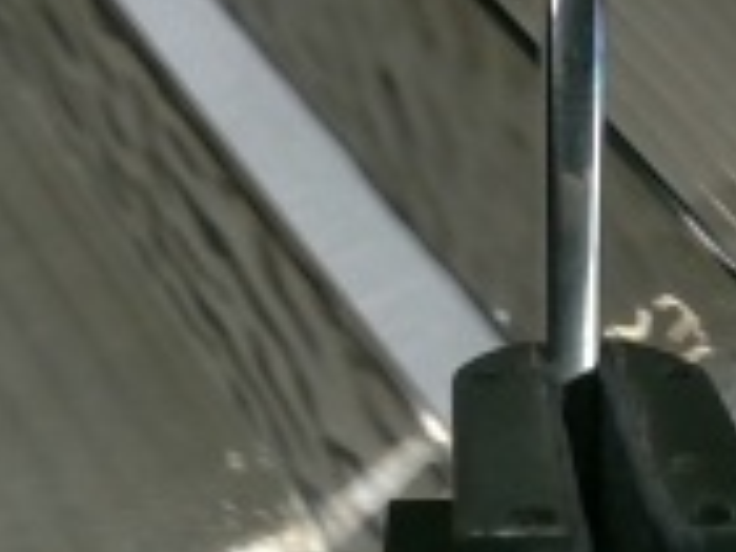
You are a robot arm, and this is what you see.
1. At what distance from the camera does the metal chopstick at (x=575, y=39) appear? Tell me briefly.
From the viewpoint of this photo, the metal chopstick at (x=575, y=39) is 3.5 in away.
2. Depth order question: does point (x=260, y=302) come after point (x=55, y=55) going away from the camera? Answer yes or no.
No
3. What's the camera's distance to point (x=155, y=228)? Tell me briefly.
From where the picture was taken, point (x=155, y=228) is about 9.0 in away.
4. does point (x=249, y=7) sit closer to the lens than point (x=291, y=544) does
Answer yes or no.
No
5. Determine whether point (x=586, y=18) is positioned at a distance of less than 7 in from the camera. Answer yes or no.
Yes
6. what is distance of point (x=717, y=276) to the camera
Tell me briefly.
The camera is separated from point (x=717, y=276) by 7.1 in.
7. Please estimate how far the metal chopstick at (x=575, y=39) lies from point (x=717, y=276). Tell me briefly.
Between the metal chopstick at (x=575, y=39) and point (x=717, y=276), the distance is 4.0 in.
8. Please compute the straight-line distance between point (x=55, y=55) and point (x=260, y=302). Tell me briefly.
The 3D distance between point (x=55, y=55) and point (x=260, y=302) comes to 3.1 in.
